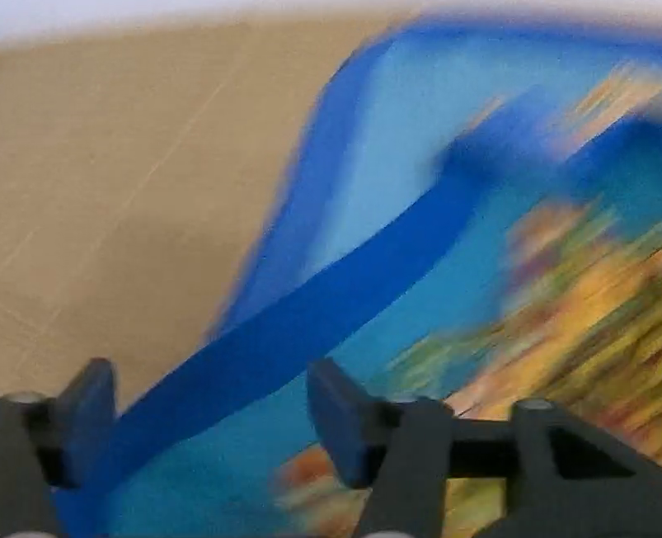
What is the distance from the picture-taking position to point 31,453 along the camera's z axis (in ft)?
0.243

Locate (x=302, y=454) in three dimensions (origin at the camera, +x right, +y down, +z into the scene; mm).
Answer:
(-8, 64, 206)

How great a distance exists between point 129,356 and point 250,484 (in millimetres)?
96

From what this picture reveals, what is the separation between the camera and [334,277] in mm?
253

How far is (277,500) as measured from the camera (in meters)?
0.196

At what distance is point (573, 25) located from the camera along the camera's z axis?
36.3 cm

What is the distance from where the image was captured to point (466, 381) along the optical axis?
209 mm

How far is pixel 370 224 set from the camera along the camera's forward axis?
282mm

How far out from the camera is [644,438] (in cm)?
17.4

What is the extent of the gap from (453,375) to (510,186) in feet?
0.329

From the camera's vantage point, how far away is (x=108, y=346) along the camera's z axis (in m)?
0.272

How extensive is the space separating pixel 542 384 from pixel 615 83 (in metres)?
0.202

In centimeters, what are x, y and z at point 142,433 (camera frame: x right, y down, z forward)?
(-7.3, 6.5, 22.7)

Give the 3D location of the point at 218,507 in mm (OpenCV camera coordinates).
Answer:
(-37, 83, 200)

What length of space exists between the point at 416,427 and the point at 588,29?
35.8 centimetres

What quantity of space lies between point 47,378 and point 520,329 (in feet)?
0.696

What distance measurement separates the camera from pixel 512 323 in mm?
220
